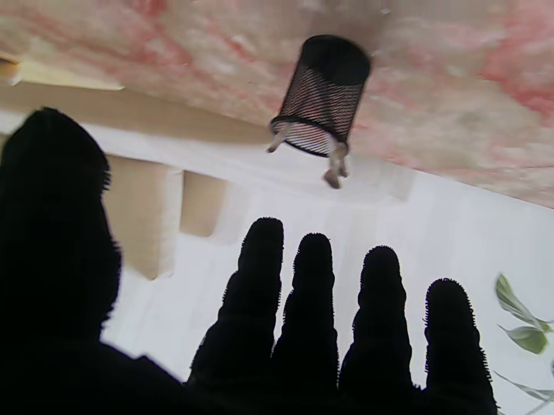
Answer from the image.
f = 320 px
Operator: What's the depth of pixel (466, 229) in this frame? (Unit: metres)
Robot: 0.580 metres.
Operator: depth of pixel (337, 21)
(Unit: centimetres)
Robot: 29.5 centimetres.
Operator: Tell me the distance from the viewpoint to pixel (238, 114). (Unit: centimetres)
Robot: 61.6 centimetres.
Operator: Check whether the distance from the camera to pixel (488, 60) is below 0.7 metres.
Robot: Yep.
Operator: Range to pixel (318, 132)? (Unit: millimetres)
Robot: 321 millimetres.
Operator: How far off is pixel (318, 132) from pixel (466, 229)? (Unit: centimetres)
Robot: 42.5 centimetres.
